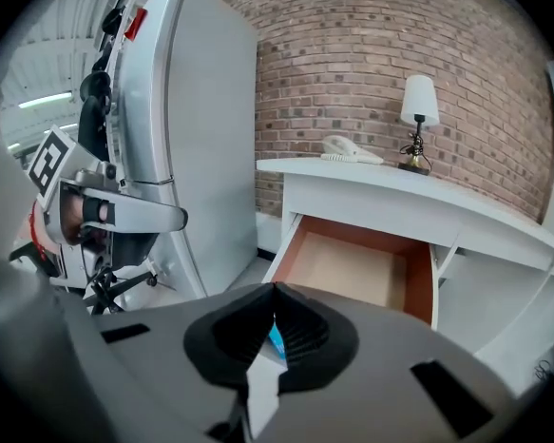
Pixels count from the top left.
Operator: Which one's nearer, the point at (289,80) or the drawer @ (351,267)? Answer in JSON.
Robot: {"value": "drawer @ (351,267)"}
